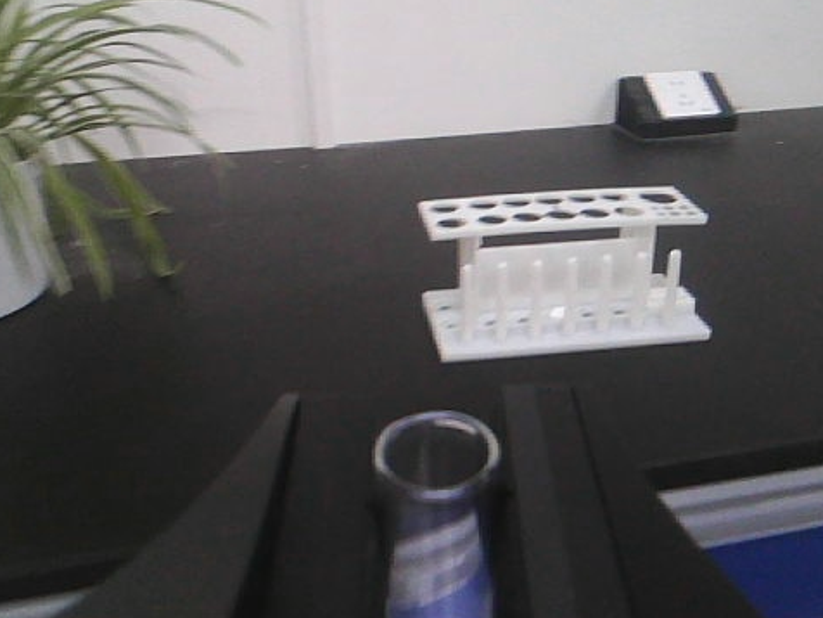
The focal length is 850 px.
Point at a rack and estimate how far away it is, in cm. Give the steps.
Location: (564, 274)
Opposite edges: (560, 190), (571, 351)
Span in the image = √((571 − 560)² + (351 − 190)²) = 161 px
Real span ≈ 13.7 cm
Distance = focal length × real span / span in the image = 850 × 13.7 / 161 = 72.3 cm
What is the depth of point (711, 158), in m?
1.109
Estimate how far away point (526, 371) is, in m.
0.630
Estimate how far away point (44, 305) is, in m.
0.744
